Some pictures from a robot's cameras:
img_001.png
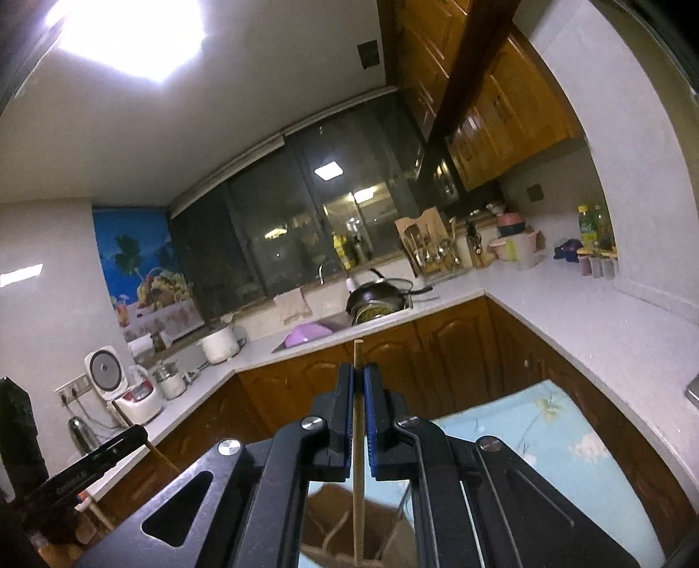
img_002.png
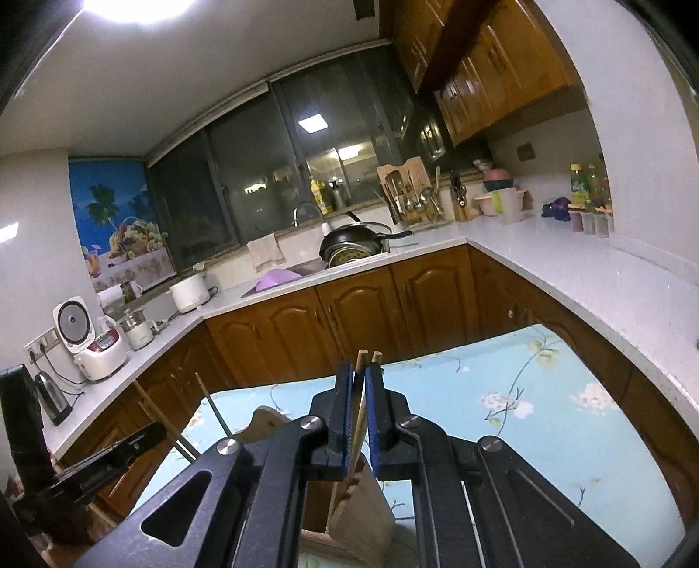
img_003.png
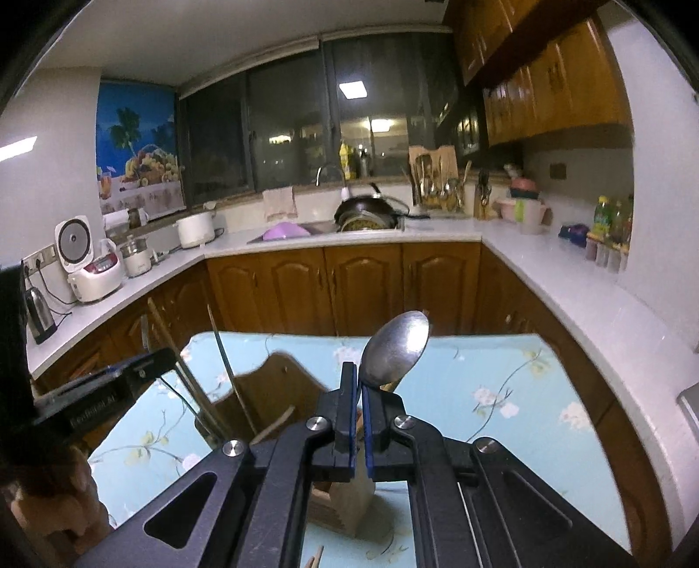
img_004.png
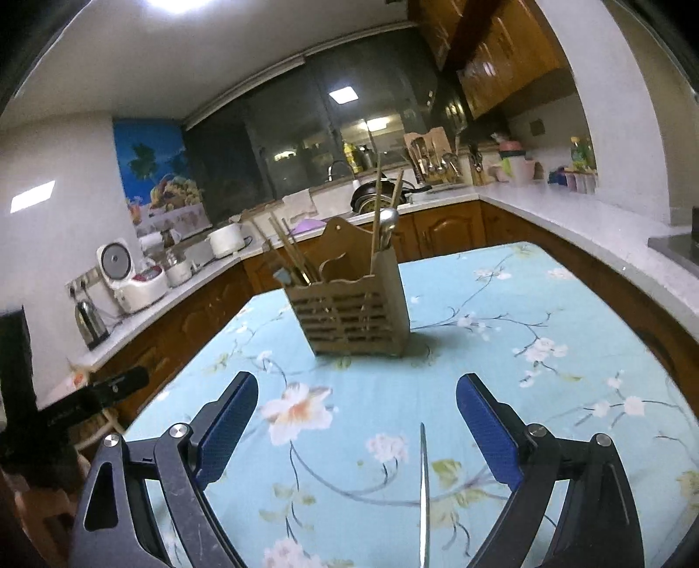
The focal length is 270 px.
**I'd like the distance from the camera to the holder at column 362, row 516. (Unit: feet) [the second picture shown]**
0.5 feet

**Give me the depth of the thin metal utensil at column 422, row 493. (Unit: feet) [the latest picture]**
0.5 feet

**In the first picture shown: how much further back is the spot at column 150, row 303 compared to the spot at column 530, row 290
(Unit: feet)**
2.5 feet

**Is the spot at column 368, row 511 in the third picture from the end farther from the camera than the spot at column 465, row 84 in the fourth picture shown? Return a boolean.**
false

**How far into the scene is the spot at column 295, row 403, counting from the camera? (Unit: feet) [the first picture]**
4.7 feet

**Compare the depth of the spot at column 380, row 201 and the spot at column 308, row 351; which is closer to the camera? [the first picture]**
the spot at column 308, row 351

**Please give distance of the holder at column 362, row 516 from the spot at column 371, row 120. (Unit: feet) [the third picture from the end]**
6.4 feet

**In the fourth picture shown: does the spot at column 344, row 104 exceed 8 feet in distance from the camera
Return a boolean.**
false

